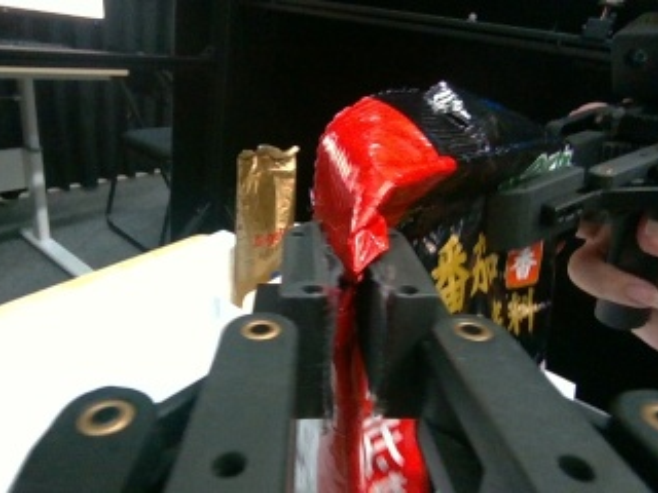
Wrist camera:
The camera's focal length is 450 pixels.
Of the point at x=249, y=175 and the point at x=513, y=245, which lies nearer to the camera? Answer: The point at x=513, y=245.
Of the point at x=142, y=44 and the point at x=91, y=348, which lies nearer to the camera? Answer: The point at x=91, y=348.
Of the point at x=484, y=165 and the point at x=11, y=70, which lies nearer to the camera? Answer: The point at x=484, y=165.
